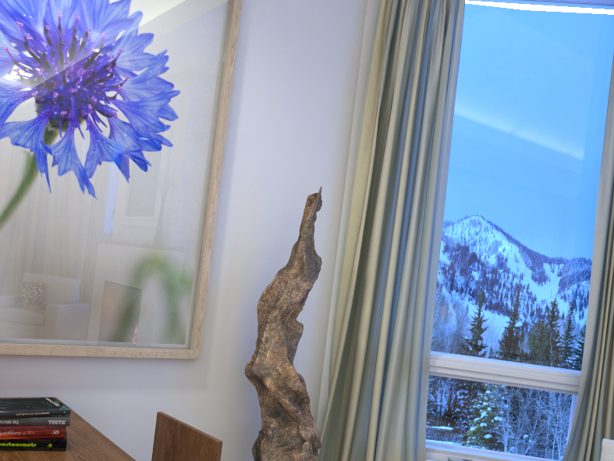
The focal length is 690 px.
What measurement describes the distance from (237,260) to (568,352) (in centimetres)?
135

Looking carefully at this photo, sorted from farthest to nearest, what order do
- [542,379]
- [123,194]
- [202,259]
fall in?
[542,379] > [202,259] > [123,194]

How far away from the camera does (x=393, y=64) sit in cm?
277

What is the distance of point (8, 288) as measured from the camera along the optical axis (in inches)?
81.4

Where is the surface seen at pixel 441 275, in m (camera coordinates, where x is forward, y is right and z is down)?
(2.80, 0.55, 0.18)

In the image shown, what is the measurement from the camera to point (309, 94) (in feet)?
8.84

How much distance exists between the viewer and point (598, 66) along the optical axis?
2.77 metres

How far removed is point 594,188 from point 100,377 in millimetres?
1986

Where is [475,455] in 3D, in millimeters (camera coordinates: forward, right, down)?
(2673, 664, 884)

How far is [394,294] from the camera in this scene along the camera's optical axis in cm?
271

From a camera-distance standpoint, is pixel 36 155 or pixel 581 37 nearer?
pixel 36 155

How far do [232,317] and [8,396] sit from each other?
794 millimetres

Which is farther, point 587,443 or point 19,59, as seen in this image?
point 587,443

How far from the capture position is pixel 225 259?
8.20ft

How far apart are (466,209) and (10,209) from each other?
1700 mm

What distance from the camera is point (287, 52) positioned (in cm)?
263

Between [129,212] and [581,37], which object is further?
[581,37]

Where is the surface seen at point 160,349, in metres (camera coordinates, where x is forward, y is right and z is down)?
(2.33, -0.50, 0.40)

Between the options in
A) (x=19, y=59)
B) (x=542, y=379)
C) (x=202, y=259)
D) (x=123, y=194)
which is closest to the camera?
(x=19, y=59)

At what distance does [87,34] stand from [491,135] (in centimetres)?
157

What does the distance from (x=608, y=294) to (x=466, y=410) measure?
70 cm

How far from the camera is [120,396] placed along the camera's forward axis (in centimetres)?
228

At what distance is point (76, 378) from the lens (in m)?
2.19
